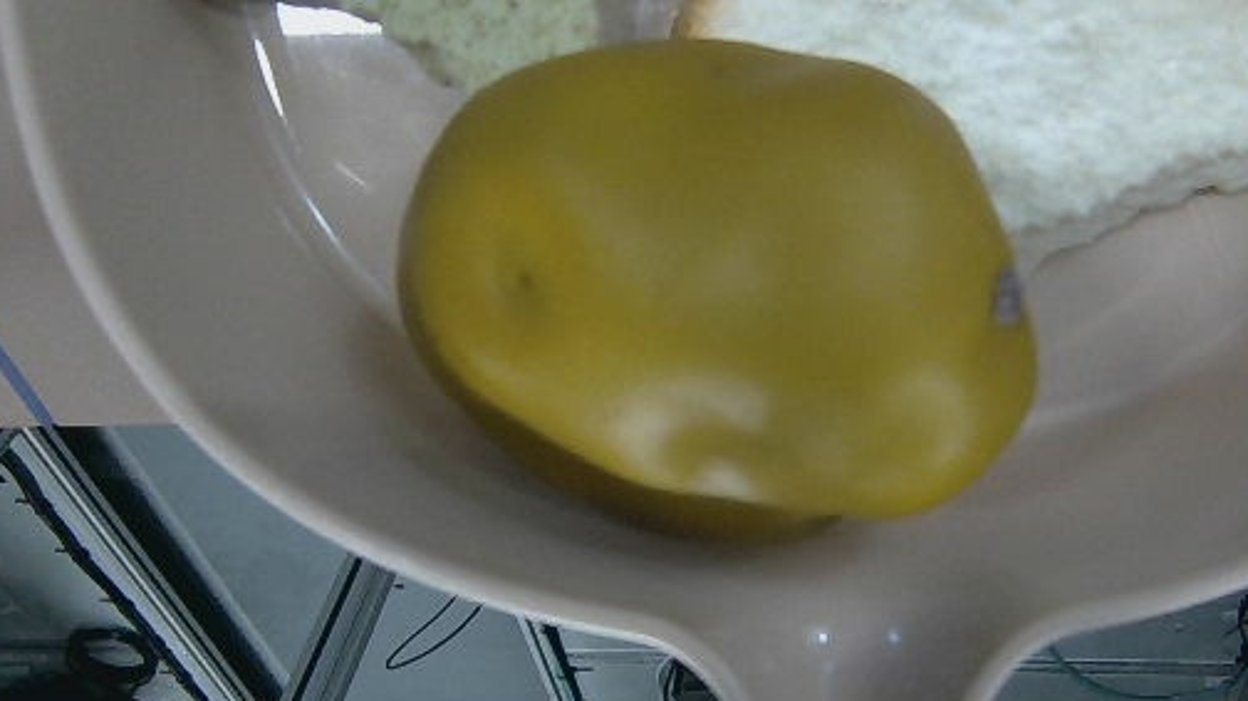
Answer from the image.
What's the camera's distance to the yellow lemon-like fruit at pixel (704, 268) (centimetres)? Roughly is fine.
About 14 cm
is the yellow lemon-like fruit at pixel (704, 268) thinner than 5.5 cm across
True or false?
False
